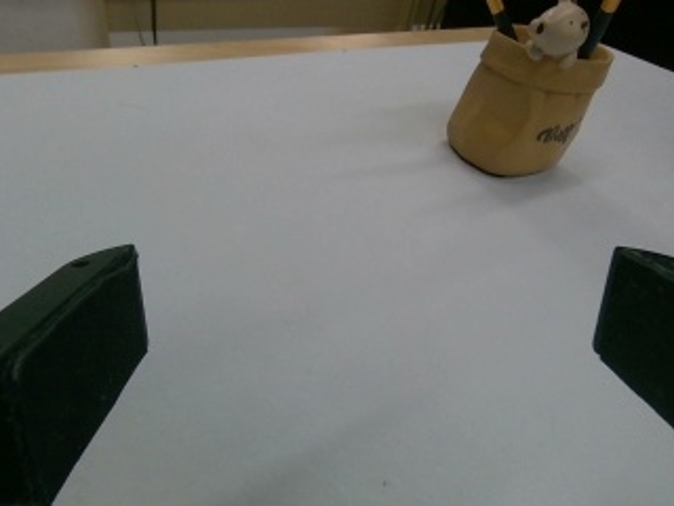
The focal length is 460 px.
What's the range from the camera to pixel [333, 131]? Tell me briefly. The depth is 317 millimeters.
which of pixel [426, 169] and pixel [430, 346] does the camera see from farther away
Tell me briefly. Pixel [426, 169], by depth.
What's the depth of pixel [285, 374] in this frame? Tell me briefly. The camera is 167 millimeters from pixel [285, 374].
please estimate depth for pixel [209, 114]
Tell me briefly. 309 millimeters.
